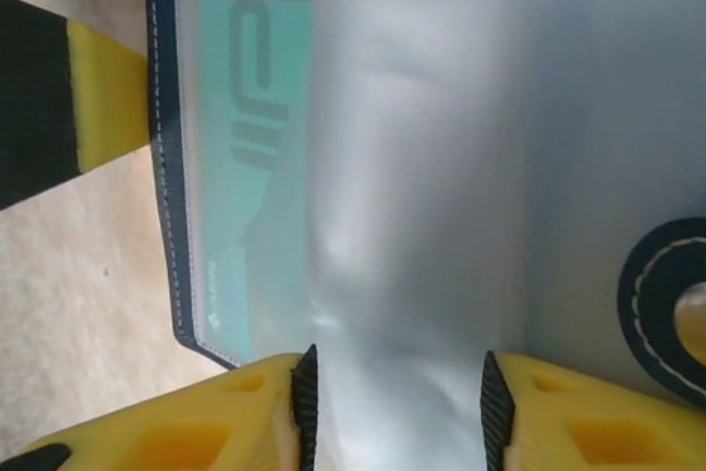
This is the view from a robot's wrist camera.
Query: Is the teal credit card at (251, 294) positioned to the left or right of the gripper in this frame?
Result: Left.
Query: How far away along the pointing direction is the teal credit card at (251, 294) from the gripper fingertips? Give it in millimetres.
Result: Approximately 46 mm.
